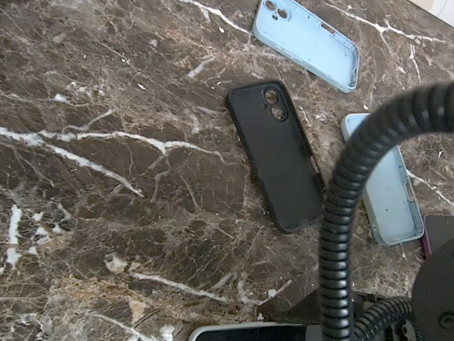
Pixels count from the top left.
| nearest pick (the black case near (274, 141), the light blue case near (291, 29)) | the black case |
